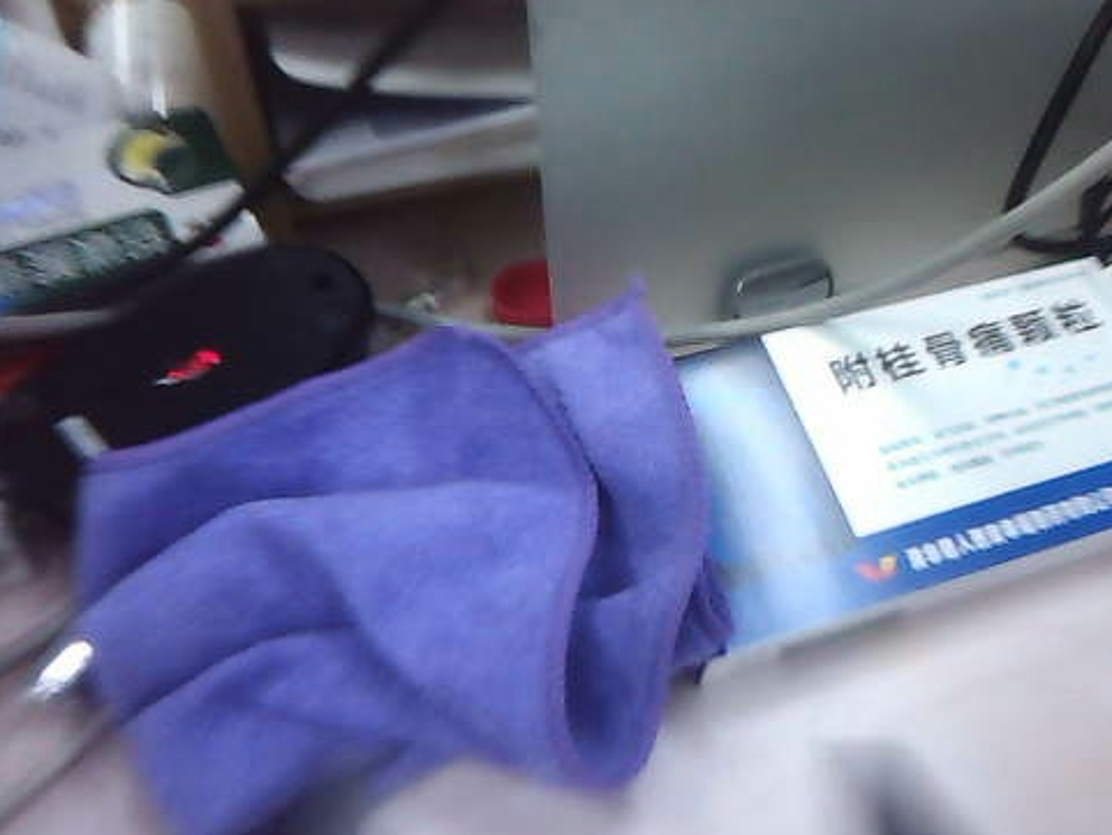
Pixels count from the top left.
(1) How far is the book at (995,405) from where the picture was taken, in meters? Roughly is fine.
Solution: Estimated at 0.34 meters.
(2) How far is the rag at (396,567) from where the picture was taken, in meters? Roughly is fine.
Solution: Estimated at 0.27 meters.
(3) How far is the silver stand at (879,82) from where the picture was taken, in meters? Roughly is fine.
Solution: Estimated at 0.36 meters.
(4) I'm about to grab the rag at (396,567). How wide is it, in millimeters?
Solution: Somewhere near 153 millimeters.
